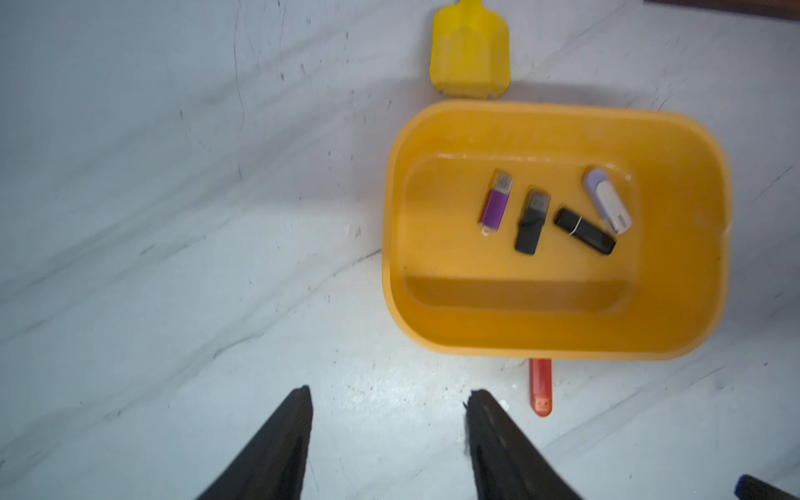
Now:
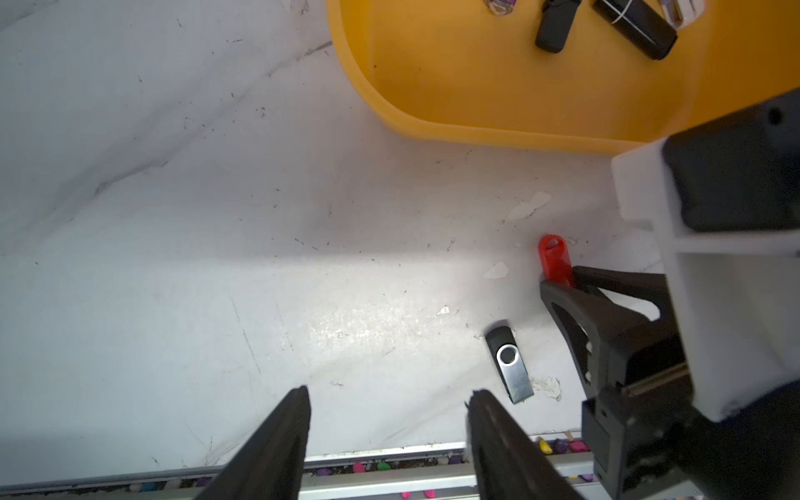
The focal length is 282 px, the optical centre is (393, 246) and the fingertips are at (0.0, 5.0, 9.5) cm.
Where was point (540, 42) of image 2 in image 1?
[518, 249]
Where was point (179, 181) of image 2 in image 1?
[270, 347]
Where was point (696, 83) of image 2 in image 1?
[636, 269]
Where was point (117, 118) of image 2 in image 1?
[232, 307]
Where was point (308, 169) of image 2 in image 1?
[359, 336]
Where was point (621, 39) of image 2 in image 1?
[578, 243]
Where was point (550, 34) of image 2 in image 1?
[524, 243]
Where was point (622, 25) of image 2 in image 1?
[576, 235]
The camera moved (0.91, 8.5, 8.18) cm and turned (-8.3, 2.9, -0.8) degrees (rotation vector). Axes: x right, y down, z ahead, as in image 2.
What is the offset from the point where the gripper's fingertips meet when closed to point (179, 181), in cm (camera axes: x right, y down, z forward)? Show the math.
In image 1: (270, 347)
Lens distortion: small, but non-square pixels can throw off triangulation
Depth ≈ 17.7 cm
Right of the camera ≈ -13.5 cm
Down from the camera ≈ -3.8 cm
Offset = (right, down, depth) - fingertips = (-13.5, -3.8, 17.7) - (0.0, 5.0, 9.5) = (-13.5, -8.8, 8.2) cm
Between the fingers? no
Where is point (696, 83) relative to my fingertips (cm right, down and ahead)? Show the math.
In image 1: (636, 269)
Lens distortion: small, but non-square pixels can throw off triangulation
Depth ≈ 18.7 cm
Right of the camera ≈ 20.2 cm
Down from the camera ≈ -10.1 cm
Offset = (right, down, depth) - fingertips = (20.2, -10.1, 18.7) - (0.0, 5.0, 9.5) = (20.2, -15.1, 9.2) cm
Between the fingers? no
